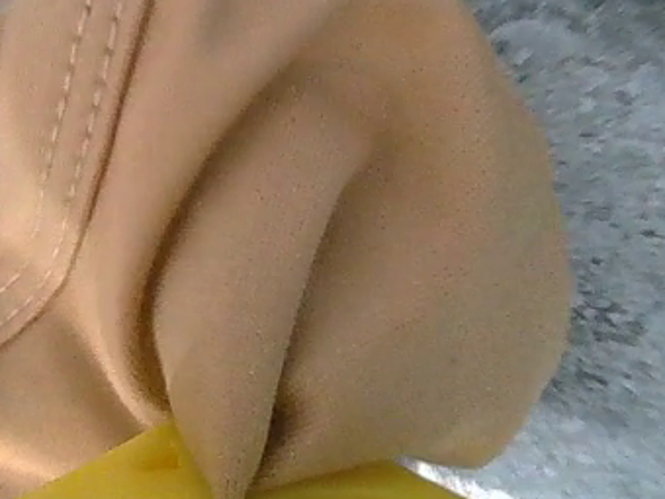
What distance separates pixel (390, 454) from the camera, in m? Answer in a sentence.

Pixel (390, 454) has a depth from the camera of 0.082 metres.

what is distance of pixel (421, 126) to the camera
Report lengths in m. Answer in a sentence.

Along the camera's viewing axis, pixel (421, 126) is 0.074 metres out.

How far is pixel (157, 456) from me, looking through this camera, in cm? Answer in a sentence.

Pixel (157, 456) sits 8.0 centimetres from the camera.

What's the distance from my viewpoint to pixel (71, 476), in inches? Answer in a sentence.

From the viewpoint of this photo, pixel (71, 476) is 2.9 inches away.

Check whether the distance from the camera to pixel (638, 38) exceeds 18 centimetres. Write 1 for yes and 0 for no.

0

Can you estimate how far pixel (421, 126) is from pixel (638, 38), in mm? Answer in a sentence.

distance from pixel (638, 38) to pixel (421, 126) is roughly 32 millimetres

